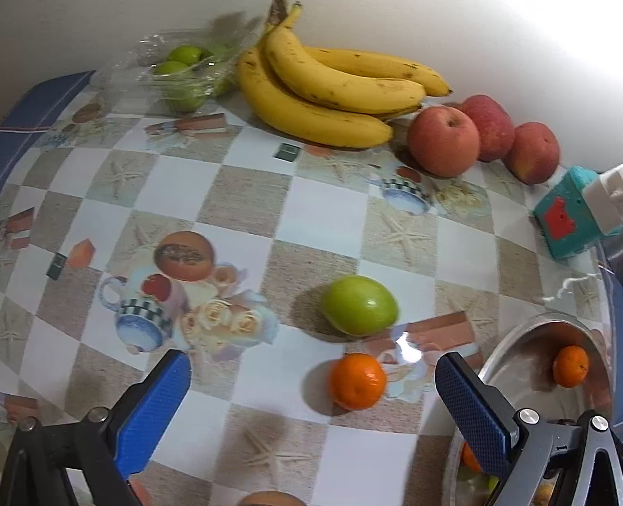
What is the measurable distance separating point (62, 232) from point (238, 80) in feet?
0.754

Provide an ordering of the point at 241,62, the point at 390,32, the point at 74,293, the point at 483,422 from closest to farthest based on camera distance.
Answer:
the point at 483,422, the point at 74,293, the point at 241,62, the point at 390,32

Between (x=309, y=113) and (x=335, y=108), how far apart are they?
0.98 inches

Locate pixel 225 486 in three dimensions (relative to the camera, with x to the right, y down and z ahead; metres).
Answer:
(-0.057, 0.154, 0.144)

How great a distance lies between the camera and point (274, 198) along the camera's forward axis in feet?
0.784

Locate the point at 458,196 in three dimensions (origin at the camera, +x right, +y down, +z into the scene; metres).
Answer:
(0.146, -0.058, 0.265)

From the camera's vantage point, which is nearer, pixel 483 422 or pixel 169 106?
pixel 483 422

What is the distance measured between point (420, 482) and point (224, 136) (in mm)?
345

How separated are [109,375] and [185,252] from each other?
0.114 meters

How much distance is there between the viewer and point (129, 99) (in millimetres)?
296

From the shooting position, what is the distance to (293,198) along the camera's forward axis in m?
0.240

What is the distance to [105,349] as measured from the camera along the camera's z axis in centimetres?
17.4

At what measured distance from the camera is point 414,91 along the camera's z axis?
23.7cm

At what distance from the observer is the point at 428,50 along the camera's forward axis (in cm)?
27.8

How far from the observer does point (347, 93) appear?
0.232 metres

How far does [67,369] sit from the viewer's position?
16.0 centimetres

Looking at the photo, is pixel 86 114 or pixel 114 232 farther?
pixel 86 114

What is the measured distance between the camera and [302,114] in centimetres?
25.2

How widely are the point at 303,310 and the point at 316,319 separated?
11 mm

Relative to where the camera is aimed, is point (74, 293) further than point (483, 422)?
Yes

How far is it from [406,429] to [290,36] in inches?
13.80

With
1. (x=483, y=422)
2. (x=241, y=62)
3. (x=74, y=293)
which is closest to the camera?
(x=483, y=422)

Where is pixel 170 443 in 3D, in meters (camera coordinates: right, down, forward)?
(-0.096, 0.128, 0.153)
